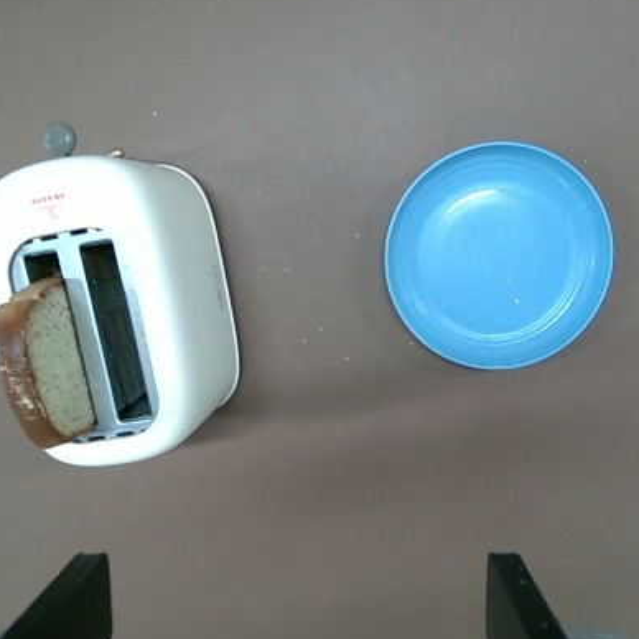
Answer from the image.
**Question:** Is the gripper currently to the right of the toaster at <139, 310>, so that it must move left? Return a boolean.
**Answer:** True

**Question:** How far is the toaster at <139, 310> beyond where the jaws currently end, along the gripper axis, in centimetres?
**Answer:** Approximately 28.6 centimetres.

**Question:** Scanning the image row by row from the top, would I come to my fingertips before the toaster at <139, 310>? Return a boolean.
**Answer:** False.

